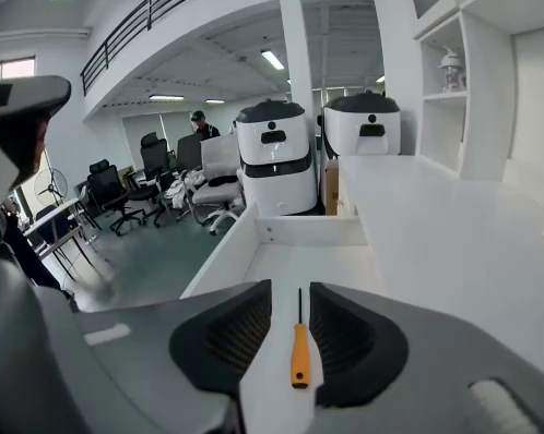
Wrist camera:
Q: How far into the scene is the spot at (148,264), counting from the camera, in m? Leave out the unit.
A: 1.417
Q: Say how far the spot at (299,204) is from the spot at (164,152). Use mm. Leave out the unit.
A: 1984
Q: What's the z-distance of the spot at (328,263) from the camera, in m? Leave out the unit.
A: 0.348
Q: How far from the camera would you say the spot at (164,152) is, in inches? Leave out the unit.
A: 76.7
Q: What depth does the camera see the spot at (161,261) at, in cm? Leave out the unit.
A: 144.1
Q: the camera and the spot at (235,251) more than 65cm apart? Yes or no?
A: No.
